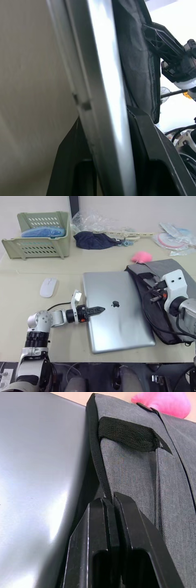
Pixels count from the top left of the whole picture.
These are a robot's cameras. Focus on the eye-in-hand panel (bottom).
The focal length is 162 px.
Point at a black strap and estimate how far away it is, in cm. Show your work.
Position in the image: (128, 433)
Edges: (99, 426), (157, 443)
Span in the image = sqrt((157 - 99)^2 + (443 - 426)^2) = 60 px
Actual span ≈ 5.0 cm
Depth = focal length * actual span / span in the image = 162 * 5.0 / 60 = 13.5 cm
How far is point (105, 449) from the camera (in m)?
0.118
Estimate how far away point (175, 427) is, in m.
0.180
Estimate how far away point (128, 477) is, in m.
0.111
